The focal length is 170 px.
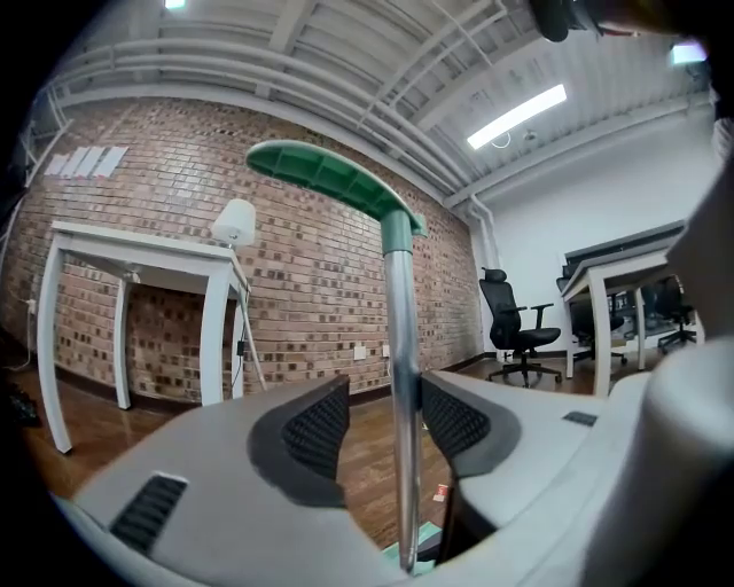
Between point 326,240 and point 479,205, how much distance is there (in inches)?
86.27

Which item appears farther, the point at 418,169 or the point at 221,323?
the point at 418,169

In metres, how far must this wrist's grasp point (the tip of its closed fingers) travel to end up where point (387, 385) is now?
1.337

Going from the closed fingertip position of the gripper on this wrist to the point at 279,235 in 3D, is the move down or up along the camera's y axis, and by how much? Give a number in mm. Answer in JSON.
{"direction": "up", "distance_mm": 389}

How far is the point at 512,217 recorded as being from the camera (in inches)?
83.43

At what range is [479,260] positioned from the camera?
2575 mm

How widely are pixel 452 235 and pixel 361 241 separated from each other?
1575mm

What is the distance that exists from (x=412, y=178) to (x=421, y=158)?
0.319 metres

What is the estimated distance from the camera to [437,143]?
182.6cm

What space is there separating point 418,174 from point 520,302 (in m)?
2.272

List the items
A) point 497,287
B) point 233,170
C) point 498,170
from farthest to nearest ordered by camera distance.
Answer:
point 498,170 > point 497,287 > point 233,170

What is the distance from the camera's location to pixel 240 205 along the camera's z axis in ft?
2.006

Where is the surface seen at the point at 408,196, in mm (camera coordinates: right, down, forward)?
(390, -1077, 1862)

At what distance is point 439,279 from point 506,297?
2.399 ft

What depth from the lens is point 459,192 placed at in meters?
2.139

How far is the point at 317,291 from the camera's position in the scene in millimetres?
1080

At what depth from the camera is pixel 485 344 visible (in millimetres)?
2308

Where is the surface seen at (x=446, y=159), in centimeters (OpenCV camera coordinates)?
(85.7, -155.2, 170.6)

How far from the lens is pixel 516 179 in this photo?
1633mm

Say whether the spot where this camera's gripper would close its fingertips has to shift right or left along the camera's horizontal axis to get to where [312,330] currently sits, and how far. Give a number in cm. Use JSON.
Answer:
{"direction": "left", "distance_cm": 40.0}

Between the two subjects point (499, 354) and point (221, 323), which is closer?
point (221, 323)

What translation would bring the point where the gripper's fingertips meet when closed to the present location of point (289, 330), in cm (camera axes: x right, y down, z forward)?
(-51.5, 19.9, 82.4)

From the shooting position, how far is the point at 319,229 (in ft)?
3.806

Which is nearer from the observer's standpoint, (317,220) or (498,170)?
(317,220)

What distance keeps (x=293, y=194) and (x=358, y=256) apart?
67.2 centimetres

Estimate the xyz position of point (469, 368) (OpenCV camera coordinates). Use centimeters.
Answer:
(113.1, 97.4, 181.0)

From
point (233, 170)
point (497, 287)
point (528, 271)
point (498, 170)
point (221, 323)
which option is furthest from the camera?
point (528, 271)
